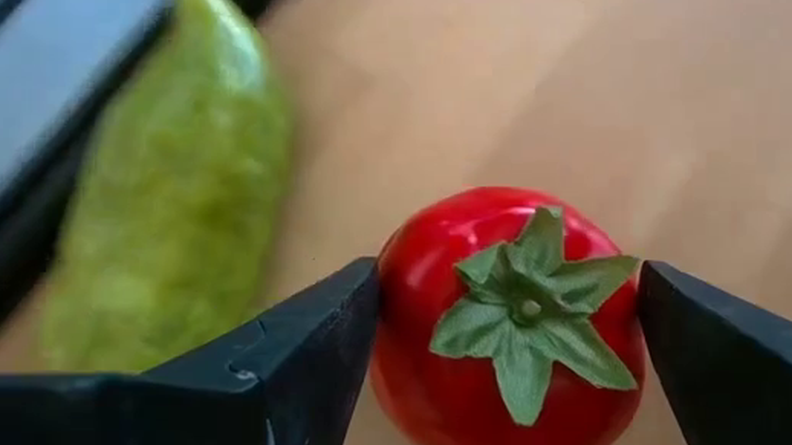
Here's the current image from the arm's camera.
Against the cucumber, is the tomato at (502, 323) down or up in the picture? down
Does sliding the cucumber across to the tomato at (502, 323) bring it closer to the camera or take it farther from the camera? closer
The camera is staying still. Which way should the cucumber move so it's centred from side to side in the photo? right
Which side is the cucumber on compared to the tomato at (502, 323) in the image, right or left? left
